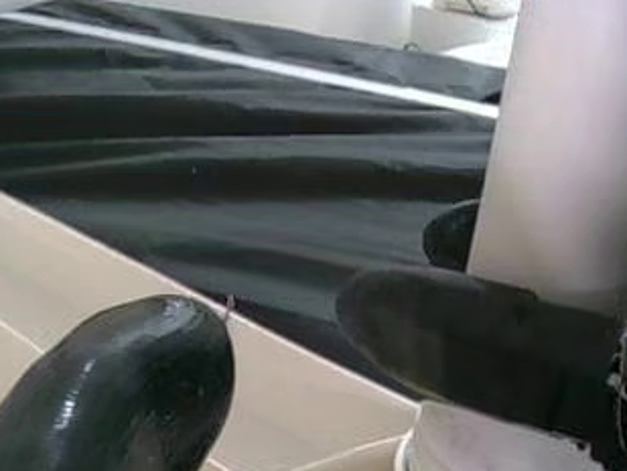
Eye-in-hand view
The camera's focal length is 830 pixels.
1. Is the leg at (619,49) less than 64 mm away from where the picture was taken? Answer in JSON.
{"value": false}
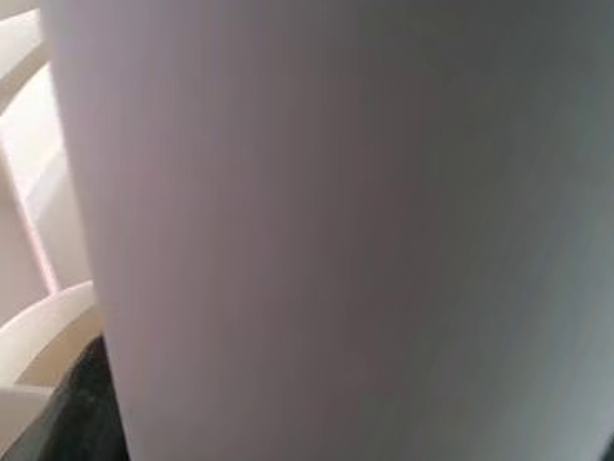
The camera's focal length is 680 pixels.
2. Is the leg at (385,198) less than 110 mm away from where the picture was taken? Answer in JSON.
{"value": true}
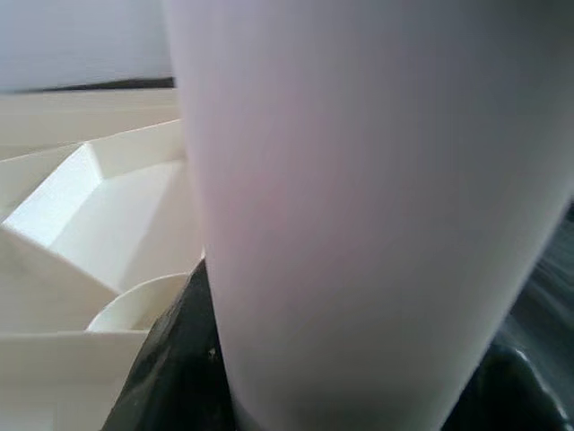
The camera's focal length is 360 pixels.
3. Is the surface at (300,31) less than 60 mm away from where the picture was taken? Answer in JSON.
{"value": true}
